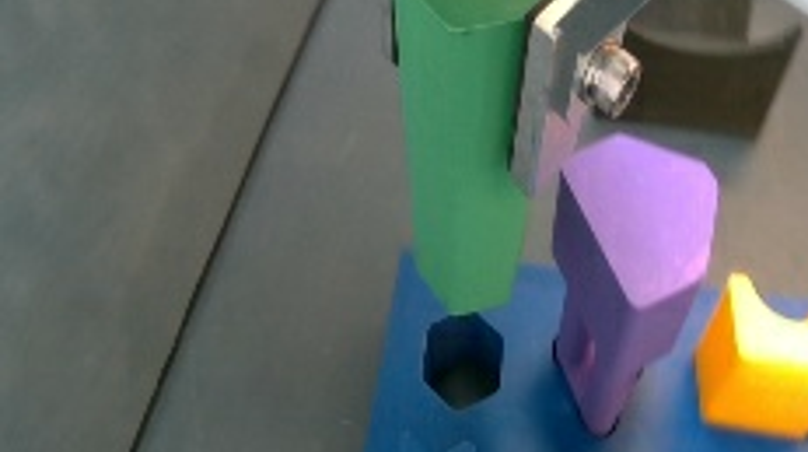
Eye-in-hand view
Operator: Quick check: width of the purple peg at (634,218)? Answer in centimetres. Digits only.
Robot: 5.1
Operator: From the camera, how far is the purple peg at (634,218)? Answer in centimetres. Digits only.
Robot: 19.0
